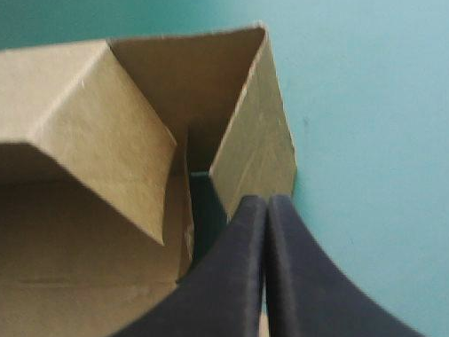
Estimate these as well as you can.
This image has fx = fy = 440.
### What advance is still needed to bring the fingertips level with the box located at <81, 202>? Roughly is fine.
About 253 mm

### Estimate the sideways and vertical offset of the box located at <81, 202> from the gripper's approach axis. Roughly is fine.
Left: 171 mm / down: 153 mm

